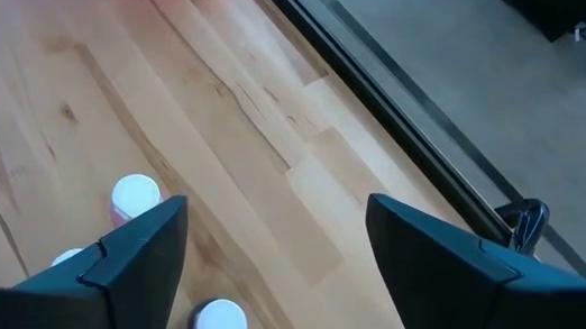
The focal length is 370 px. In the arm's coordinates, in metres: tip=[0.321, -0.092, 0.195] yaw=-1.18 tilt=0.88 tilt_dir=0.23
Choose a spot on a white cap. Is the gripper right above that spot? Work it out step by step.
White cap: at (220, 322)
Where the gripper would land: (217, 297)
Gap right in the image ≈ -0.008 m
Gap up in the image ≈ -0.024 m
Image right, in the arm's axes = (cos(yaw), sin(yaw)) = (cos(-1.18), sin(-1.18)) = (0.381, -0.925)
Image up, in the arm's axes = (-sin(yaw), cos(yaw)) = (0.925, 0.381)
Move = gap right × image right + gap up × image up = -0.008 × (0.381, -0.925) + (-0.024) × (0.925, 0.381) = (-0.025, -0.002) m
New position = tip + move = (0.321, -0.092) + (-0.025, -0.002) = (0.296, -0.094) m
Length of the move = √((-0.025)² + (-0.002)²) = 0.025 m
Lined up (within 0.02 m)? 0.025 ≥ 0.02, so no
